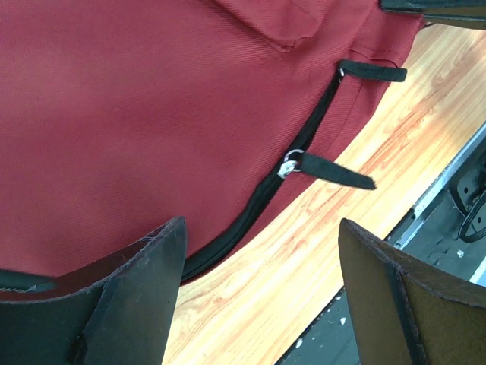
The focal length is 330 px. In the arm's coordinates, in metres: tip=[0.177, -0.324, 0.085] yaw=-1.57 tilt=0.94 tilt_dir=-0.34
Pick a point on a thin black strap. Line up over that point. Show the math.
Thin black strap: pixel (369, 71)
Going straight down, the gripper lands at: (227, 213)
Error right in the picture ≈ 0.093 m
Error up in the picture ≈ 0.092 m
Picture right, in the arm's axes = (cos(yaw), sin(yaw)) = (cos(-1.57), sin(-1.57)) = (0.001, -1.000)
Picture up, in the arm's axes = (-sin(yaw), cos(yaw)) = (1.000, 0.001)
Move = error right × picture right + error up × picture up = 0.093 × (0.001, -1.000) + 0.092 × (1.000, 0.001) = (0.092, -0.093) m
New position = tip + move = (0.177, -0.324) + (0.092, -0.093) = (0.269, -0.417) m
Length of the move = √(0.092² + (-0.093)²) = 0.131 m
Lined up before moving (within 0.02 m)? 0.131 ≥ 0.02, so no
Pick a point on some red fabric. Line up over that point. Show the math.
Red fabric: pixel (125, 106)
Going straight down, the gripper lands at: (227, 213)
Error right in the picture ≈ -0.056 m
Error up in the picture ≈ 0.055 m
Picture right, in the arm's axes = (cos(yaw), sin(yaw)) = (cos(-1.57), sin(-1.57)) = (0.001, -1.000)
Picture up, in the arm's axes = (-sin(yaw), cos(yaw)) = (1.000, 0.001)
Move = error right × picture right + error up × picture up = -0.056 × (0.001, -1.000) + 0.055 × (1.000, 0.001) = (0.055, 0.056) m
New position = tip + move = (0.177, -0.324) + (0.055, 0.056) = (0.232, -0.268) m
Length of the move = √(0.055² + 0.056²) = 0.078 m
Lined up before moving (within 0.02 m)? 0.078 ≥ 0.02, so no
